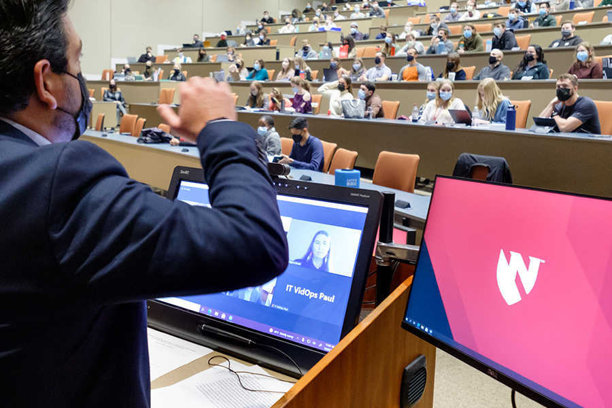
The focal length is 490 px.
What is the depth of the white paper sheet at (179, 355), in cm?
98.0
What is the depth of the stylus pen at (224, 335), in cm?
96.3
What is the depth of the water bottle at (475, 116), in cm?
525.0
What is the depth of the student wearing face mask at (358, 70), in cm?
789.1
